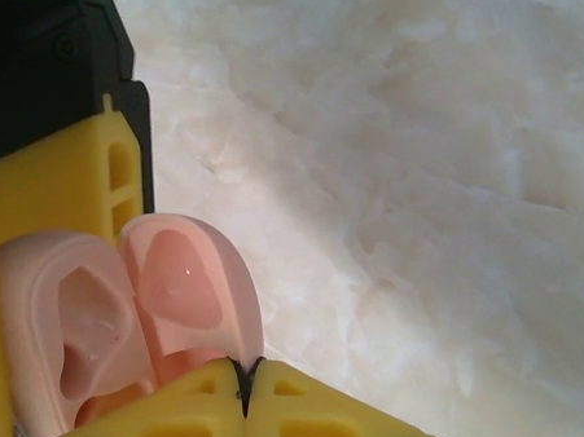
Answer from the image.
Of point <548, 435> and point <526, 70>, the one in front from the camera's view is point <548, 435>.
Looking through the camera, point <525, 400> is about 21.3 centimetres away.
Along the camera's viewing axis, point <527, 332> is 22.2 centimetres out.
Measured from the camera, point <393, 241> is 23.9 centimetres away.
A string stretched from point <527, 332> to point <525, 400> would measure 2.7 centimetres.
